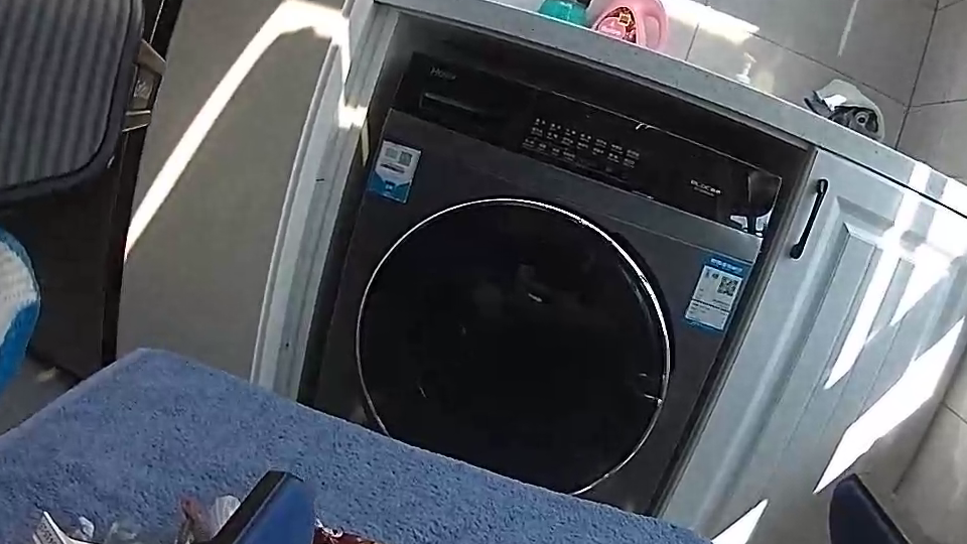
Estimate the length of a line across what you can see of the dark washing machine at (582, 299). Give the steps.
Real size ≈ 59.3 cm
Opposite edges: (352, 226), (723, 344)
Size in the image = sqrt((723 - 352)^2 + (344 - 226)^2) = 389 px
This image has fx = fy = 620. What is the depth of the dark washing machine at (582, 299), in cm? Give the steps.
Depth = focal length * real size / size in the image = 620 * 59.3 / 389 = 94.5 cm
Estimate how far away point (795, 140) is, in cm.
86.9
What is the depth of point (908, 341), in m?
0.923
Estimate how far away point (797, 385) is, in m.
0.952
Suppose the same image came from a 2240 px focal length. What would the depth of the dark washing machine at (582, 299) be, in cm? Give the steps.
Depth = focal length * real size / size in the image = 2240 * 59.3 / 389 = 341.5 cm
